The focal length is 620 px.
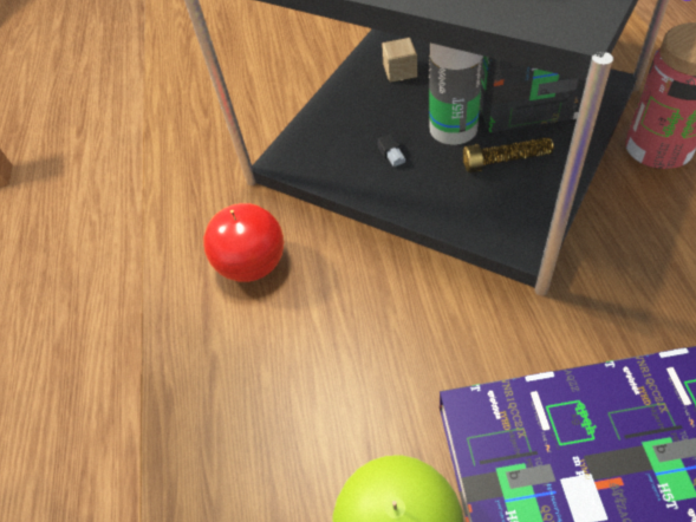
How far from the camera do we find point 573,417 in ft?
1.37

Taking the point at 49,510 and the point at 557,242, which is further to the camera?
the point at 49,510

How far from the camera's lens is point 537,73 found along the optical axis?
1.826ft

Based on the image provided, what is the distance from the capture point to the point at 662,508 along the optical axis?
14.87 inches

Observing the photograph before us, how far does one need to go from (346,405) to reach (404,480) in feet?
0.38

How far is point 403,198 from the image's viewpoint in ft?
1.87

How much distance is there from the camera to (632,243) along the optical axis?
1.749ft

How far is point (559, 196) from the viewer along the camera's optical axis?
1.374 feet

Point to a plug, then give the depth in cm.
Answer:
(390,149), 59.3 cm

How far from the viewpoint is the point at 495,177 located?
572 mm

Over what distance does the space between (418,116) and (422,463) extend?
37.2 cm

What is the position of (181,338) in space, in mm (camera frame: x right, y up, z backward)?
(-141, -65, -525)

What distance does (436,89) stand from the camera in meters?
0.56

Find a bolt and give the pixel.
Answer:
(505,154)

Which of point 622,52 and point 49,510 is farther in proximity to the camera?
point 49,510

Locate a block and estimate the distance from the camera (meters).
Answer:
(399, 59), 0.648 meters

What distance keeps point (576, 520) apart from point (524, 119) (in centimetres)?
37.2

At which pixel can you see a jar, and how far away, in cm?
(681,93), 50.6 cm

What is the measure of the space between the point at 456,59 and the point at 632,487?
354 millimetres

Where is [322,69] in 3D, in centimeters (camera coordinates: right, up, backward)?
(-3.1, 22.6, -72.4)

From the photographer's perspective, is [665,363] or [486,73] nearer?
[665,363]
